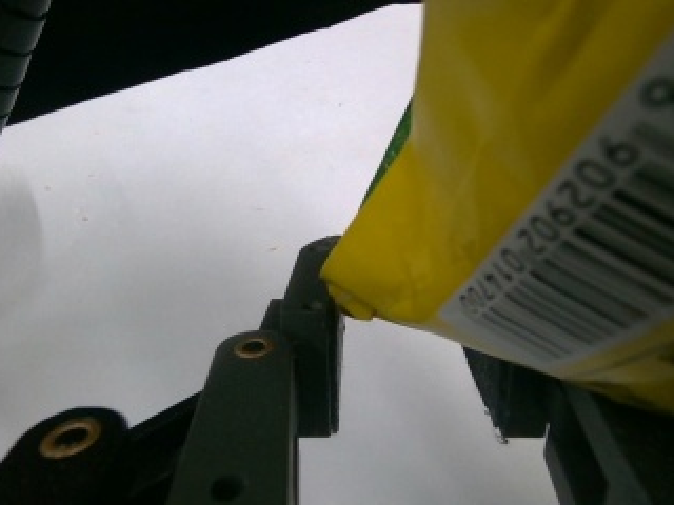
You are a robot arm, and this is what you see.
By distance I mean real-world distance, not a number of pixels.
how far apart the point at (x=135, y=312) and the point at (x=38, y=127) 19.3 cm
The point at (x=38, y=127) vs the point at (x=135, y=312): is the first one farther from the camera? Write 1 for yes and 0 for no. 1
What's the depth of the point at (x=550, y=430) in this frame? 7.0 cm
Calculate the distance from the point at (x=567, y=175) to the point at (x=230, y=51). 40.0 cm
